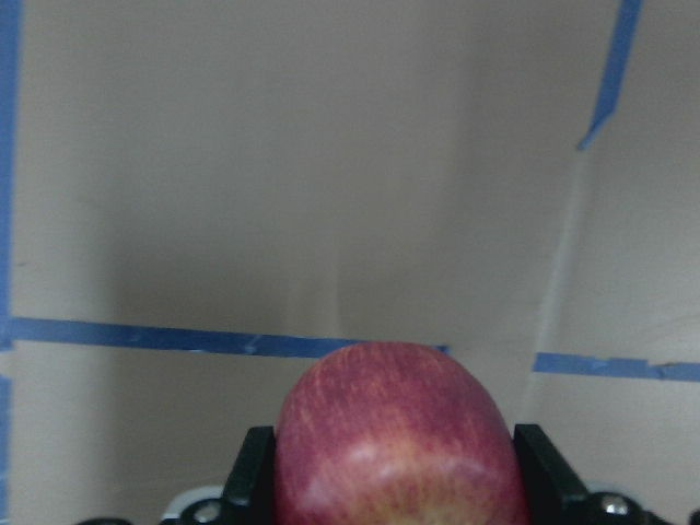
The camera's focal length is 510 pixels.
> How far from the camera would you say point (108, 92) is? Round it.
0.20 metres.
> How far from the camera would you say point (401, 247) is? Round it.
0.23 metres.
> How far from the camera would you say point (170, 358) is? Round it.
0.23 metres.
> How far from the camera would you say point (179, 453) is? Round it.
0.24 metres.
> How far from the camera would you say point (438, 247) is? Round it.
0.23 metres.
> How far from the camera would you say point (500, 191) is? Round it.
0.23 metres.
